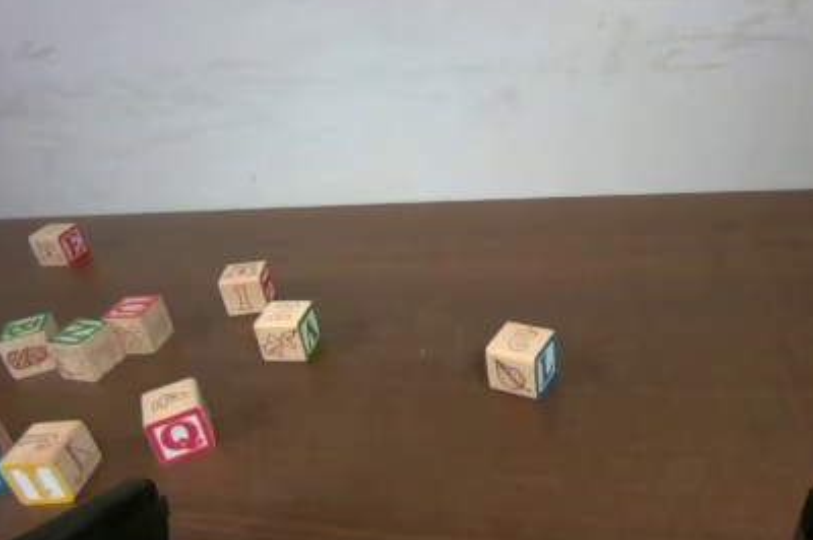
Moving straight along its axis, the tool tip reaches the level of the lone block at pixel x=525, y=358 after 0.241 metres.
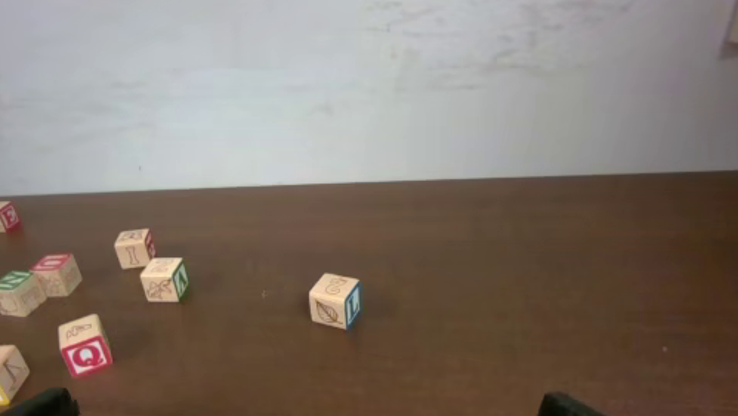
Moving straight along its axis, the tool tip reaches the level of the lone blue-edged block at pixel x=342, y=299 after 0.240 metres.
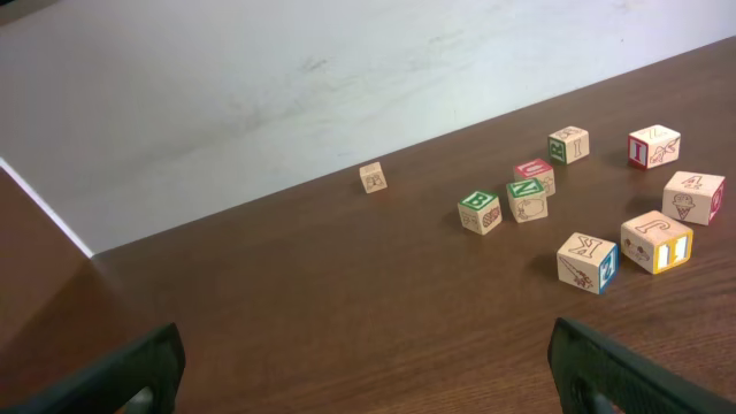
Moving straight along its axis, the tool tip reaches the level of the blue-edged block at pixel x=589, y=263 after 0.152 metres.
